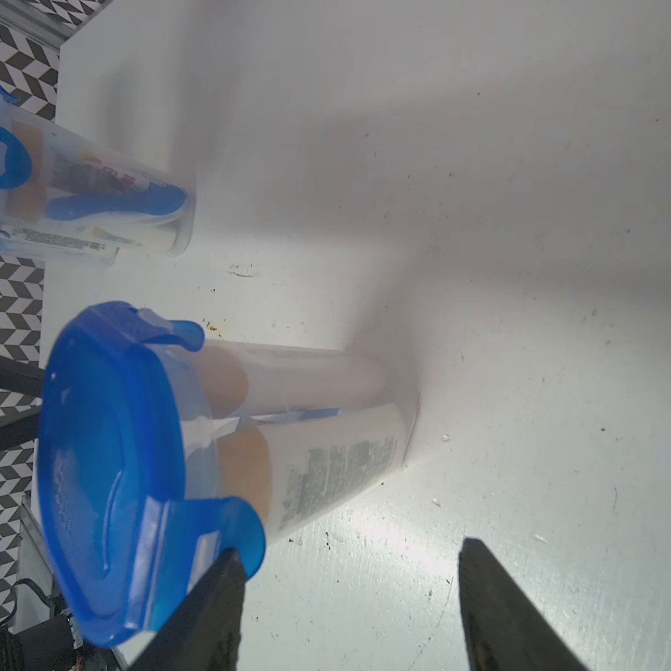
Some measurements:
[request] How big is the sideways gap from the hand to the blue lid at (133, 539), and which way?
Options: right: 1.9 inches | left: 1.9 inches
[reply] left: 1.9 inches
